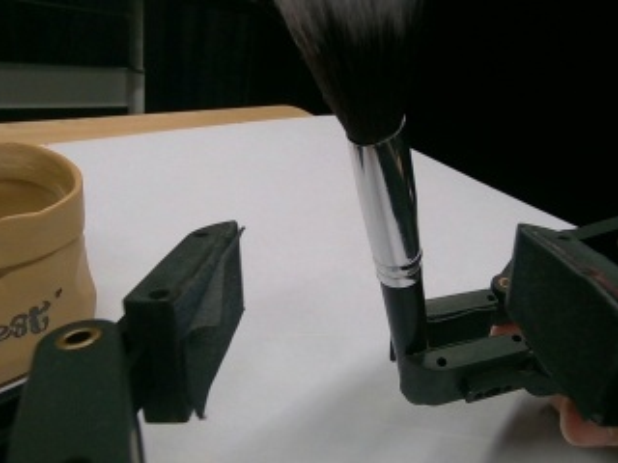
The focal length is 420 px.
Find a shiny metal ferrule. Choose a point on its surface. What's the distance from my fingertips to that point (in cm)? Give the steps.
Where the fingertips would meet: at (372, 259), depth ≈ 11.4 cm
Shiny metal ferrule: at (383, 163), depth ≈ 8.5 cm
Forward = object depth - fingertip depth = 8.5 - 11.4 = -2.9 cm
Right of the fingertips ≈ 0.0 cm
Down from the fingertips ≈ -2.1 cm
Distance = sqrt(forward^2 + right^2 + down^2) = sqrt((-2.9)^2 + 0.0^2 + (-2.1)^2) = 3.6 cm
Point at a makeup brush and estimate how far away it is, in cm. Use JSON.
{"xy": [354, 35], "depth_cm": 6.5}
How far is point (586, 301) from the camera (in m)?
0.079
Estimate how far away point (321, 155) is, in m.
0.468
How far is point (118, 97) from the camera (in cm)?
162.0
